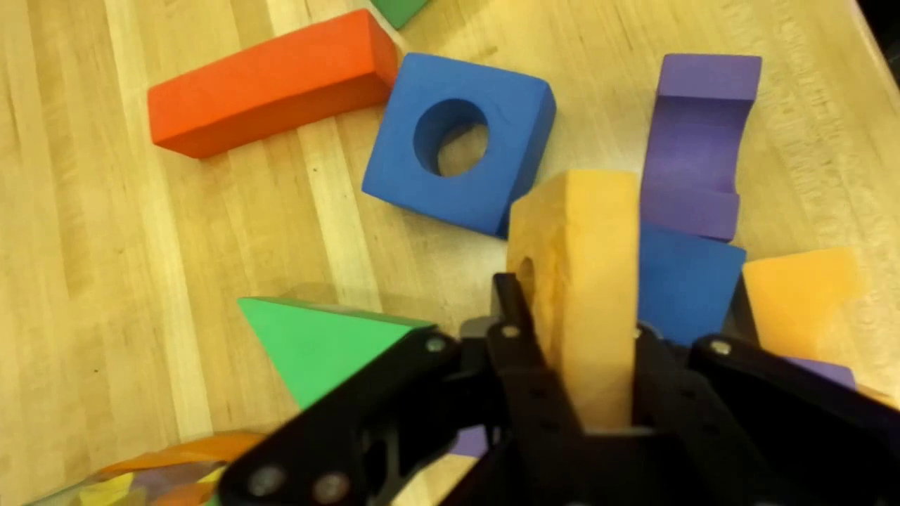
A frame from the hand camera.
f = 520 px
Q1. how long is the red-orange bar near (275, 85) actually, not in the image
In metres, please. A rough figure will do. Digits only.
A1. 0.16

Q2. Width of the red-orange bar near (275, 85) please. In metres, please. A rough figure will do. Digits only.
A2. 0.05

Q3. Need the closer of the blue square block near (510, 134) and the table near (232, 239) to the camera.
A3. blue square block

